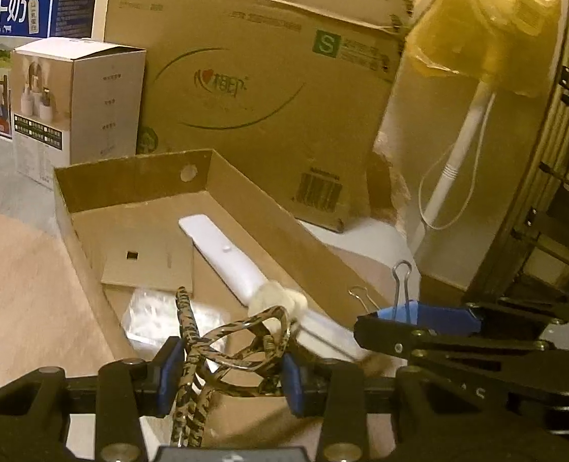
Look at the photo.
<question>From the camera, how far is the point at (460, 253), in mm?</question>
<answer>1150</answer>
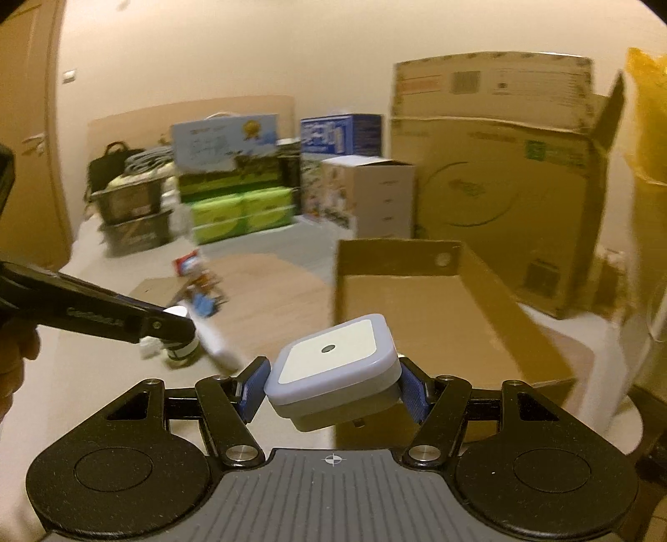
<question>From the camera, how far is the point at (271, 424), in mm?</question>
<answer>261</answer>
